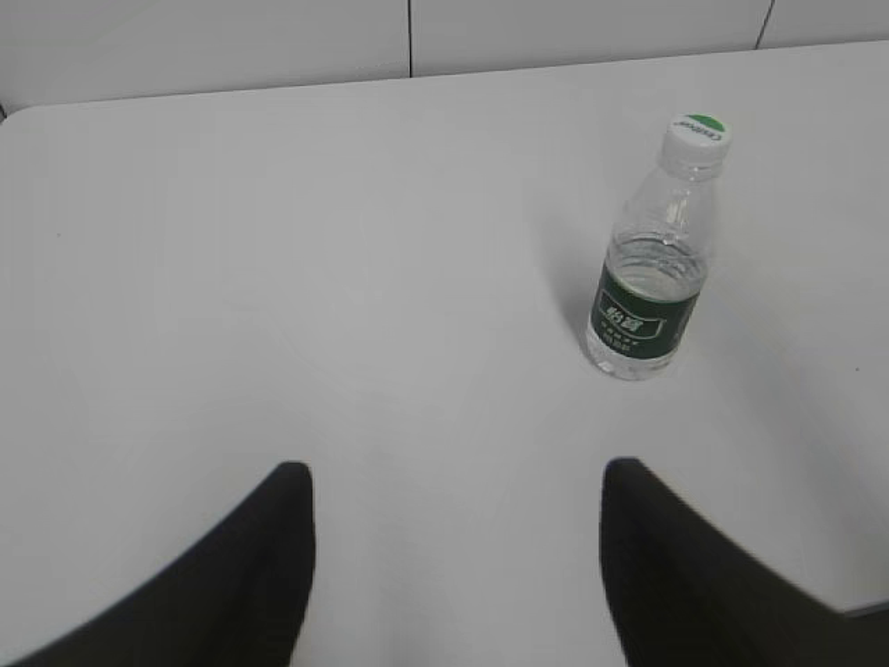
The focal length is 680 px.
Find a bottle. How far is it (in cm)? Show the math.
Pixel: (647, 285)
Opposite edges: (612, 232), (710, 259)
Span in the image = √((710 − 612)² + (259 − 232)²) = 102 px
True span ≈ 5.4 cm
Depth = focal length × true span ÷ span in the image = 680 × 5.4 ÷ 102 = 36.0 cm
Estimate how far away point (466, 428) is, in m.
0.425
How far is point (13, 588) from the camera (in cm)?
36.0
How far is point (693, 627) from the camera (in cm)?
7.1
